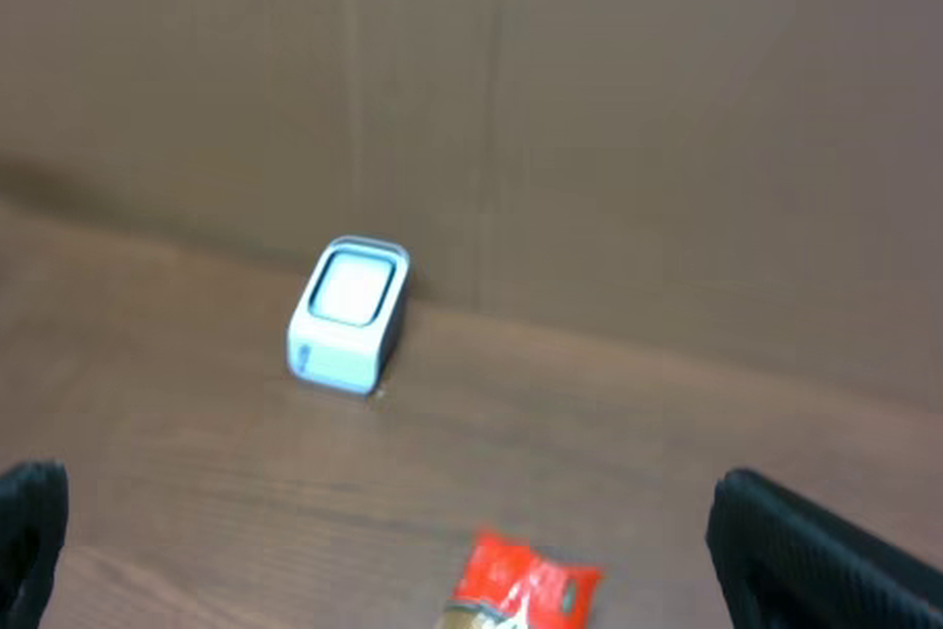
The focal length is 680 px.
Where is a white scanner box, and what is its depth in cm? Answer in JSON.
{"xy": [343, 331], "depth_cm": 61.9}
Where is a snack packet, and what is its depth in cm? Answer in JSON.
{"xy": [518, 590], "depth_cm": 41.0}
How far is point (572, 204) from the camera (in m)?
0.630
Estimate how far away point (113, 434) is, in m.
0.607
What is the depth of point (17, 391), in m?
0.656
